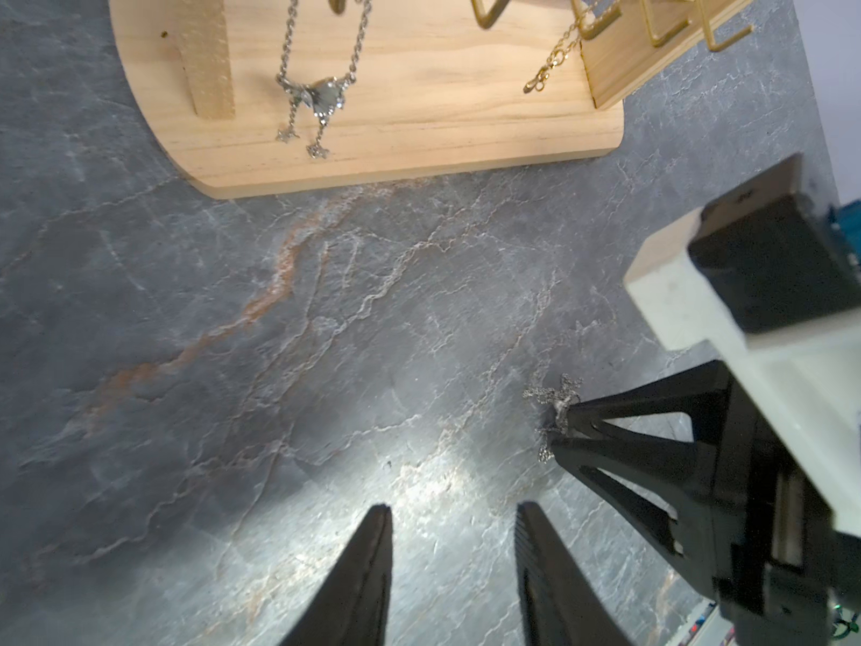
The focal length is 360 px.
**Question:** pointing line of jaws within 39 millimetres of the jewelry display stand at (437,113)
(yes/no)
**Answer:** no

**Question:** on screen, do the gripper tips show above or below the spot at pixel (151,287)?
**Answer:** below

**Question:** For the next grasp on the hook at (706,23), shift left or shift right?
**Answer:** right

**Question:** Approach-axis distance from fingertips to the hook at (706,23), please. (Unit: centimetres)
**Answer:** about 12.9 centimetres

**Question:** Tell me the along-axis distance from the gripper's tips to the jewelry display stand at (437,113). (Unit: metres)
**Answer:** about 0.135 metres

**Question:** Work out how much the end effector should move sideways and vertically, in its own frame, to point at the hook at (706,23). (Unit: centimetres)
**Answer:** right: 11.1 centimetres / up: 12.4 centimetres

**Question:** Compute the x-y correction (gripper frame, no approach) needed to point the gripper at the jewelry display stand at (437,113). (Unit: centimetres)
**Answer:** left: 0.5 centimetres / up: 9.2 centimetres

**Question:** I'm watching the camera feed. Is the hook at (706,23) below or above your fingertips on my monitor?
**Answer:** above

